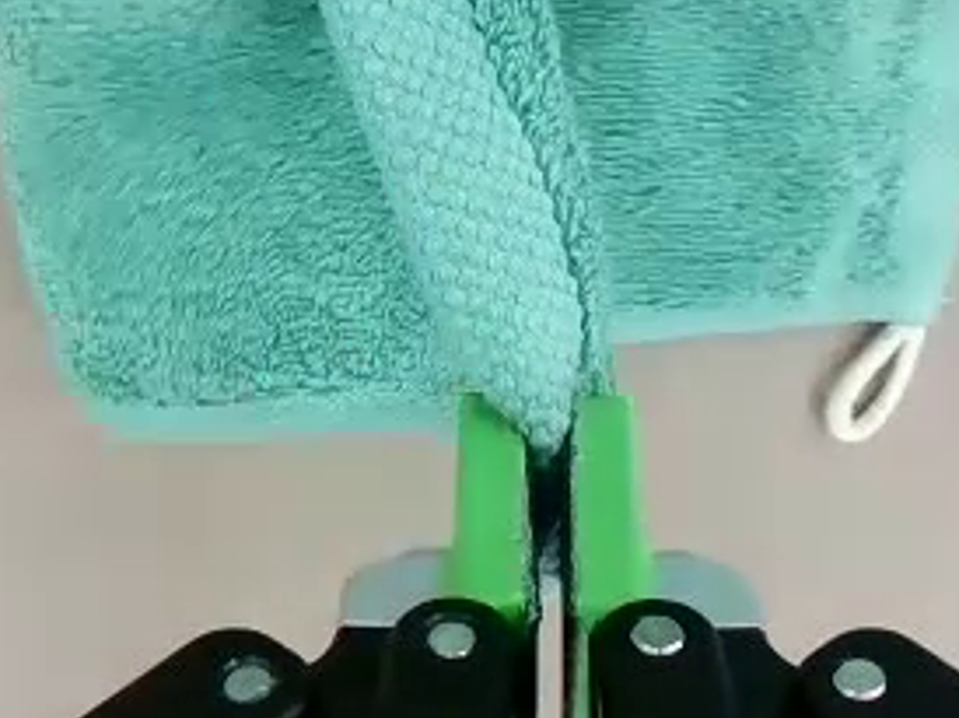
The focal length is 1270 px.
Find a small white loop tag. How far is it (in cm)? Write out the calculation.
Pixel: (869, 380)
Edge pixels: (842, 439), (898, 326)
Apparent size = sqrt((898 - 842)^2 + (439 - 326)^2) = 126 px
Physical size ≈ 2.9 cm
Distance from the camera = focal length * physical size / apparent size = 1270 * 2.9 / 126 = 29.2 cm
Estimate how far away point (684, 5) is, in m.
0.242
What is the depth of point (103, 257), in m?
0.215
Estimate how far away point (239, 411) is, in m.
0.229
